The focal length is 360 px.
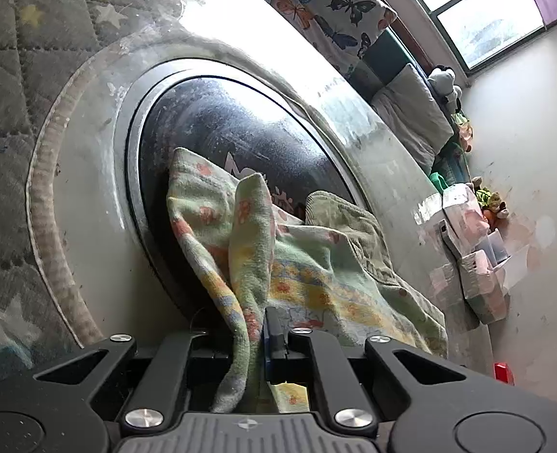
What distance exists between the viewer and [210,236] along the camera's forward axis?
170 mm

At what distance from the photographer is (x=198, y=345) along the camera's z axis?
4.17 inches

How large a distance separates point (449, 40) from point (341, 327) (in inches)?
121.53

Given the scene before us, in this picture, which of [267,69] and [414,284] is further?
[414,284]

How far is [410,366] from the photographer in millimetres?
87

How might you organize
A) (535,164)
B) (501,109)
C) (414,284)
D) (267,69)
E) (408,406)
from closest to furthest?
1. (408,406)
2. (267,69)
3. (414,284)
4. (535,164)
5. (501,109)

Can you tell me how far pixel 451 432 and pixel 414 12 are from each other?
2.921m

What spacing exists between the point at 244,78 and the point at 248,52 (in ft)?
0.164

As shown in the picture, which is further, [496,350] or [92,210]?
[496,350]

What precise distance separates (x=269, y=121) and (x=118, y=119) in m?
0.142

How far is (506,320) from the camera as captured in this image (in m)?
1.645

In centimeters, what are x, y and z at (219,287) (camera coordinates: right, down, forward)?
(-2.3, 2.4, 14.1)

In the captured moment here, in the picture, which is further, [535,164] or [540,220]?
[535,164]

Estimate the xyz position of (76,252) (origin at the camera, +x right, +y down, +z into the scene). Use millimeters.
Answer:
(-80, 10, 126)

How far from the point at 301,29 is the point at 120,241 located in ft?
5.681

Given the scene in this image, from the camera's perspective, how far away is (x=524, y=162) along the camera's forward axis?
1981mm

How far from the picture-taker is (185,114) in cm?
21.1

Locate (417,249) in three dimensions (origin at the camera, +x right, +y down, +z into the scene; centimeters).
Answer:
(17.8, 2.9, 43.6)

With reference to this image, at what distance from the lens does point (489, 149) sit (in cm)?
226.0

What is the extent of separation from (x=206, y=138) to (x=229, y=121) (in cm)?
3.4

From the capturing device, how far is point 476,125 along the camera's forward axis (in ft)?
7.979

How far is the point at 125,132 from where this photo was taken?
170mm

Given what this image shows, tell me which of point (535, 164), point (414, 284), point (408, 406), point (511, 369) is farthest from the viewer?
point (535, 164)
